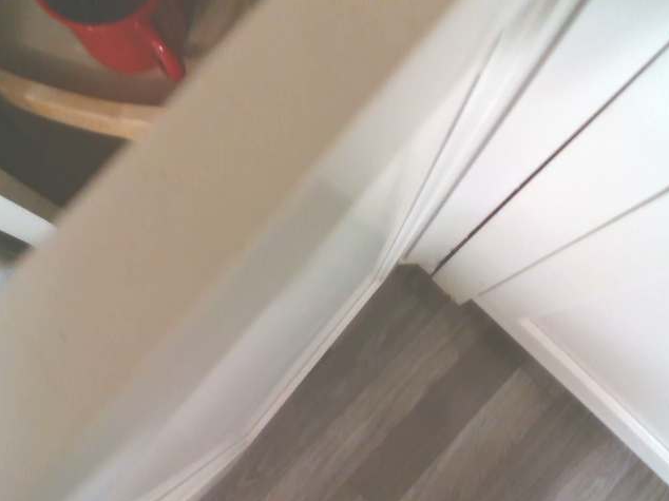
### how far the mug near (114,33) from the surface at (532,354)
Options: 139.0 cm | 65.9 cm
65.9 cm

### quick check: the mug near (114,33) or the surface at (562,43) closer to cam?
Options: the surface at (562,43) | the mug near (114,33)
the surface at (562,43)

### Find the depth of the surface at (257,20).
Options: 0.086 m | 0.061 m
0.086 m

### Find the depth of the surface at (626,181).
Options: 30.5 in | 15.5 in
15.5 in

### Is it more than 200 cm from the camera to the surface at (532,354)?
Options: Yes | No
No

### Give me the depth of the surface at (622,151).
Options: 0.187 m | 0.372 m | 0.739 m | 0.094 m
0.372 m

